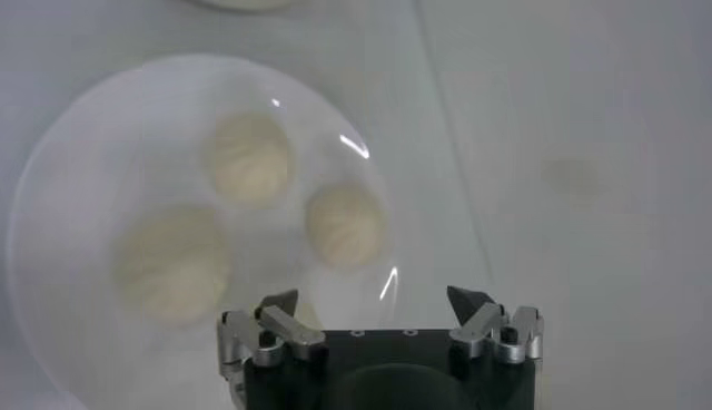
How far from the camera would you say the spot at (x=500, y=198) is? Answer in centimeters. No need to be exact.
52 cm

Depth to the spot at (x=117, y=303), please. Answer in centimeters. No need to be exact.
25 cm

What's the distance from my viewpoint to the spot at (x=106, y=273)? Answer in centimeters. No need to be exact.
25 cm

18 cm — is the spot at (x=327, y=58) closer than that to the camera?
no

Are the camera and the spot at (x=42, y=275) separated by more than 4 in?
yes

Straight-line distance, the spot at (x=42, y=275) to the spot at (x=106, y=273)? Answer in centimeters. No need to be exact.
3 cm

